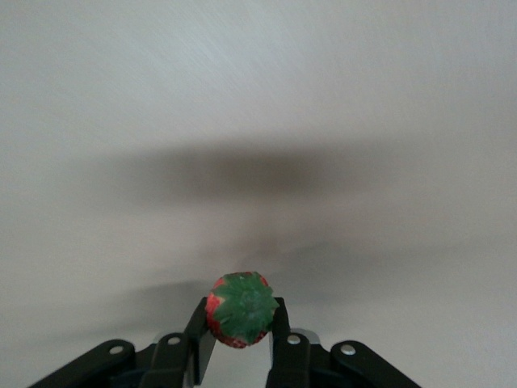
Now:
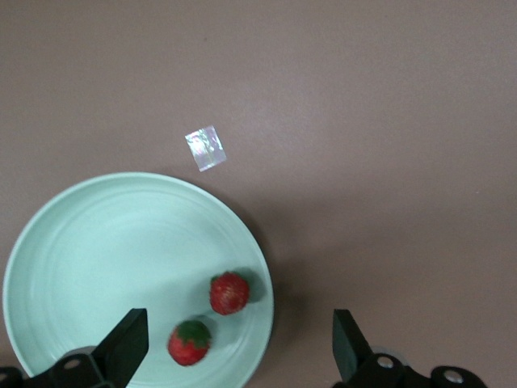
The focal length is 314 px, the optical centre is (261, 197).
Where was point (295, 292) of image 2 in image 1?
out of view
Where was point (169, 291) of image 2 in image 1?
out of view
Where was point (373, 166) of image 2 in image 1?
out of view
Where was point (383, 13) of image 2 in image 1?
out of view
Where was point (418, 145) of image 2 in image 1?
out of view
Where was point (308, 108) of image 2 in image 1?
out of view
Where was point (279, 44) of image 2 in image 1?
out of view
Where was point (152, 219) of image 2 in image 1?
out of view
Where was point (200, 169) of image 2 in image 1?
out of view
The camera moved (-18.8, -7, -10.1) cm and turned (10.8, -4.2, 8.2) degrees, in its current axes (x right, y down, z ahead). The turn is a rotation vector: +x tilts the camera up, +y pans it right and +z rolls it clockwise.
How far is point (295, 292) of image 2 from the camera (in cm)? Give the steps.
Match in image 1: out of view, so can't triangulate
Depth by eye ≈ 25.7 cm
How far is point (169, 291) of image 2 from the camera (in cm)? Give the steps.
Match in image 1: out of view, so can't triangulate
Depth by eye ≈ 25.2 cm
